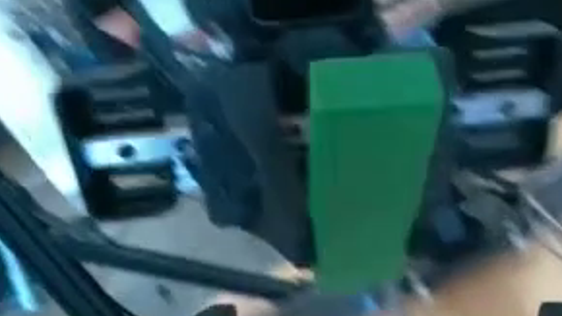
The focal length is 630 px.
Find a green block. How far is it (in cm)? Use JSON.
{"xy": [376, 95], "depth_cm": 15.4}
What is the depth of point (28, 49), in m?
4.346
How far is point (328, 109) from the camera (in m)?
0.153
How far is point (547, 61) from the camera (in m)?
0.250
